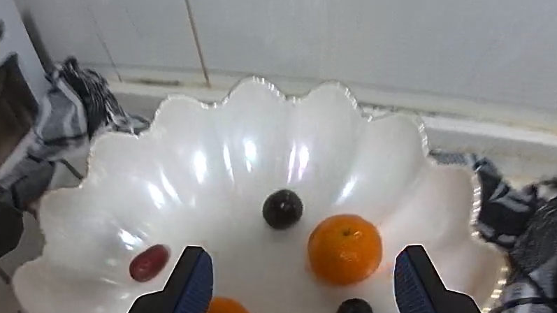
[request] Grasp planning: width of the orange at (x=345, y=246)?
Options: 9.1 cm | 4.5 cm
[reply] 4.5 cm
